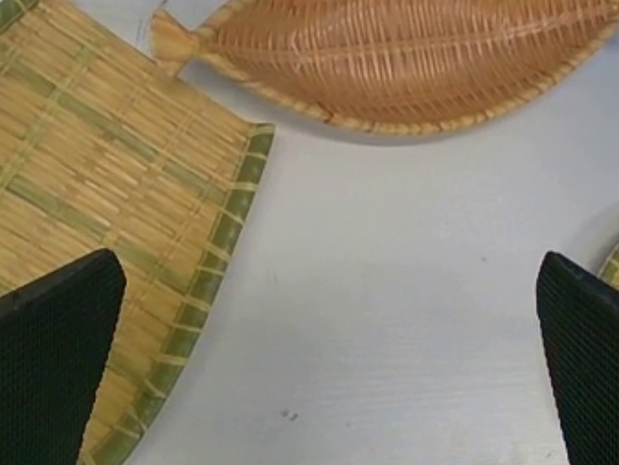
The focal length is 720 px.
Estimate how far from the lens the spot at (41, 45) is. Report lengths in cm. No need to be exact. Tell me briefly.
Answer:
Roughly 32 centimetres from the viewpoint.
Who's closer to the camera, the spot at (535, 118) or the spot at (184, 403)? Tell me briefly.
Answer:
The spot at (184, 403) is in front.
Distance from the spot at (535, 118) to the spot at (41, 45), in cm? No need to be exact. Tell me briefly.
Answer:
Close to 28 centimetres.
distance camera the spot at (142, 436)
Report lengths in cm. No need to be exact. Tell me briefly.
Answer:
Roughly 32 centimetres.
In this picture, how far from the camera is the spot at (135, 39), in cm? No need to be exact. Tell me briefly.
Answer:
Looks like 36 centimetres.
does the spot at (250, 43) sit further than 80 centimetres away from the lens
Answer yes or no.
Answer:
No.
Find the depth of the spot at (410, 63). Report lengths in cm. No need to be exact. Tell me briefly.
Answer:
It's roughly 39 centimetres from the lens.
